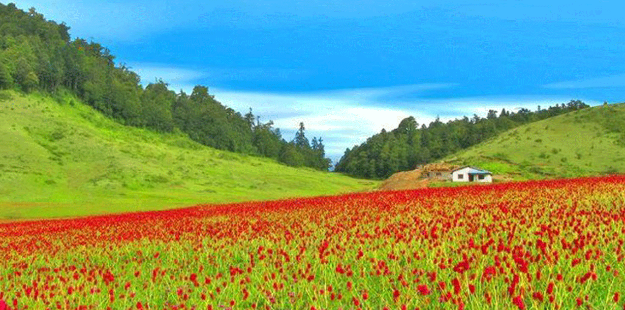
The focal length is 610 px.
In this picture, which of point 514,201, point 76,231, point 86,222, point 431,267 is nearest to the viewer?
point 431,267

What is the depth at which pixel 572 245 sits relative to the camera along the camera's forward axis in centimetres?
1025

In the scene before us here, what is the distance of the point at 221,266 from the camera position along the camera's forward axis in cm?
1314

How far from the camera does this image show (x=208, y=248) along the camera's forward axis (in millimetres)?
15078

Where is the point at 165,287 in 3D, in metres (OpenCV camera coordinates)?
(-2.63, 2.37, 10.95)

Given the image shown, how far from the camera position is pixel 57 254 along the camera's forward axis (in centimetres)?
1730

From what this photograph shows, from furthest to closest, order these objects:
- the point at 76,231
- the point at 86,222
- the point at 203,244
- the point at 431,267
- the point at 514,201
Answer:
the point at 86,222 → the point at 76,231 → the point at 514,201 → the point at 203,244 → the point at 431,267

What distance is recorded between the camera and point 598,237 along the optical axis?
11.3 m

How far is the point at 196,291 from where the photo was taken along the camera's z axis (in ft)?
32.7

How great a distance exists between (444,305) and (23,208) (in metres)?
64.5

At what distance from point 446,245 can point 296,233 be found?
4.74 meters

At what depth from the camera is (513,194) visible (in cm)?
2353

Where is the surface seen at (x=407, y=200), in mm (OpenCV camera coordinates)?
(3767, 1791, 24406)

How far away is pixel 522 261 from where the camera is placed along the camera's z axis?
755 cm

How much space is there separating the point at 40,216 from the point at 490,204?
47253mm

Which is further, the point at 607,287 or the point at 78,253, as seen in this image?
the point at 78,253

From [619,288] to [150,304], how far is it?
7.09 metres

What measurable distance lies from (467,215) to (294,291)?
824 centimetres

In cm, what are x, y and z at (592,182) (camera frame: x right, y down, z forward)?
(1229, 122, 2695)

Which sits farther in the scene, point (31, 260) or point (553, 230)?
point (31, 260)

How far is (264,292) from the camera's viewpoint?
9.19 metres

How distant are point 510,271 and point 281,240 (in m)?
7.06

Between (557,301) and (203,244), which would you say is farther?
(203,244)
